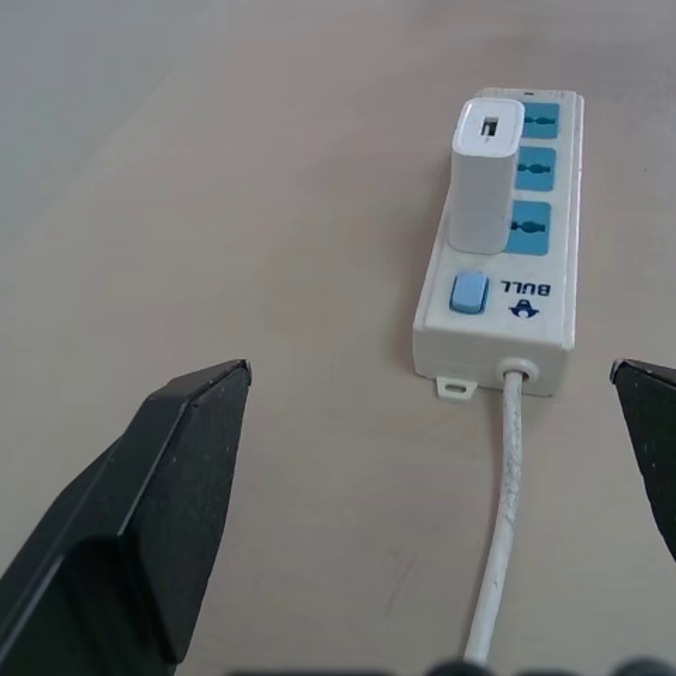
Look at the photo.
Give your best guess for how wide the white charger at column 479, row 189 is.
22mm wide.

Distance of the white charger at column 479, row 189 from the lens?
197mm or so.

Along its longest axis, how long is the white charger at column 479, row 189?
My estimate is 57mm.

